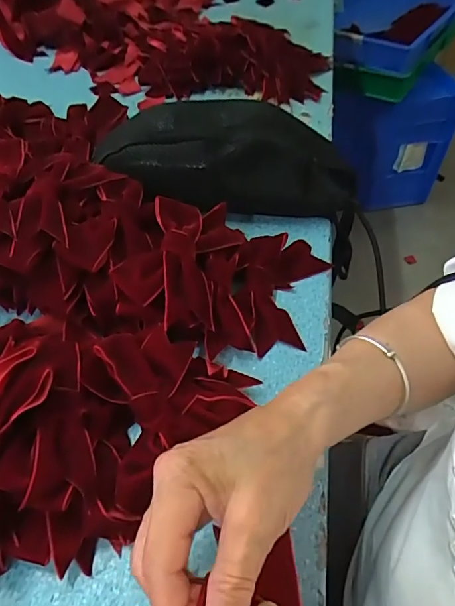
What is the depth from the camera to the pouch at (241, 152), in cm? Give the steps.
Edge pixels: (92, 154), (352, 170)
Real size across the view ≈ 28.2 cm
Size in pixels = √((352 − 92)² + (170 − 154)²) = 260 px
Focal length ≈ 450 px
Distance = focal length × real size / size in pixels = 450 × 28.2 / 260 = 48.8 cm
